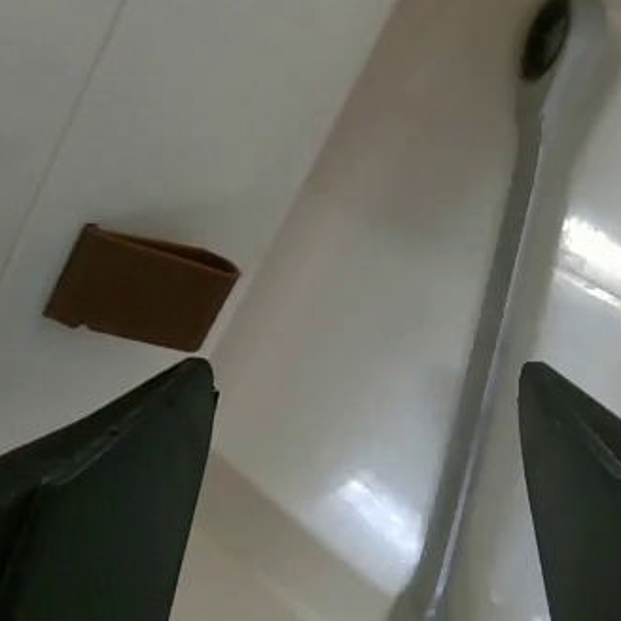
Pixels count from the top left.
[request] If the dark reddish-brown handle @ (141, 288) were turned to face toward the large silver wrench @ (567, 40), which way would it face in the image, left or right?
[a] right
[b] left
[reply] a
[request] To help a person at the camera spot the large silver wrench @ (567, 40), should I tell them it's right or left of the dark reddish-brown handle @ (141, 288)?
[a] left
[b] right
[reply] b
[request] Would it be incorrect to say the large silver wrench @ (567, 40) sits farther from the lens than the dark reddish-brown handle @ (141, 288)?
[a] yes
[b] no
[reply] b
